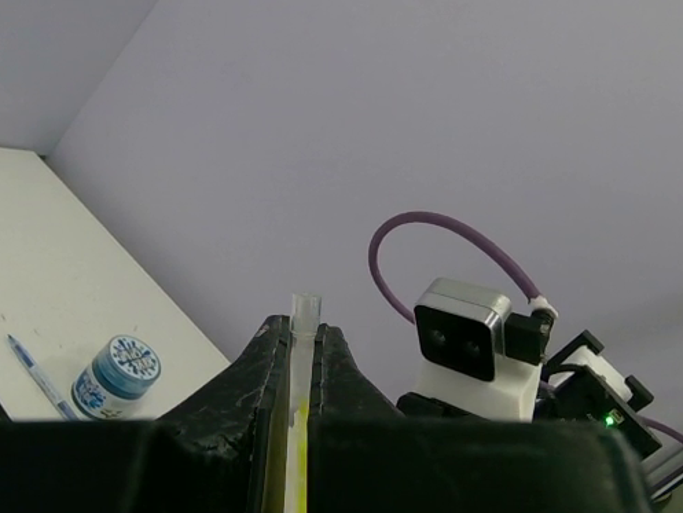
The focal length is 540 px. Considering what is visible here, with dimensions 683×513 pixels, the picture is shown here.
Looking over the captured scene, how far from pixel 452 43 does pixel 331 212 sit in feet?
0.935

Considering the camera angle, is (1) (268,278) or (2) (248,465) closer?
(2) (248,465)

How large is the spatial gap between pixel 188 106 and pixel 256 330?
36.6 cm

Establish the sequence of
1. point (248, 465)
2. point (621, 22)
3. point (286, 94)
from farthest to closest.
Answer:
point (286, 94)
point (621, 22)
point (248, 465)

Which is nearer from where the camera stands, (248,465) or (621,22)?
(248,465)

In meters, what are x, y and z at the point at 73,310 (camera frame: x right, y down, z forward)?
(-0.331, 0.066, 0.651)

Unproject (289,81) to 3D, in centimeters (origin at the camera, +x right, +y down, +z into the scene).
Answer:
(-7.7, -25.7, 80.2)

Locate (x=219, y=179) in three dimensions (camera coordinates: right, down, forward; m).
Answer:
(-0.191, -0.120, 0.841)

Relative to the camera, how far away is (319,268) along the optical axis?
816mm

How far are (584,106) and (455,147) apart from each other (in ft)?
0.557

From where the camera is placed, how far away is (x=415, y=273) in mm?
784

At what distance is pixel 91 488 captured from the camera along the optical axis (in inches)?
1.21

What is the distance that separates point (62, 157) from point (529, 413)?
88.8cm

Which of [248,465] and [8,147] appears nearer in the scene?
[248,465]

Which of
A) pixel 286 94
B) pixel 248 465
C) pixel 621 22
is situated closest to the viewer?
pixel 248 465

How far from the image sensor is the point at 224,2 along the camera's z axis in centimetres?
81.2

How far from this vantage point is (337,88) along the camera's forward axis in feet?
2.579

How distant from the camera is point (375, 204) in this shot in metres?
0.788

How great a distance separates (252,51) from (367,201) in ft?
0.932

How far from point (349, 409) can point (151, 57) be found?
34.90 inches

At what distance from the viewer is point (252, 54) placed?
81.0cm

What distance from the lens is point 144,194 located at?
0.873 metres

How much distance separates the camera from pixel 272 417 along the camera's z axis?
0.085m
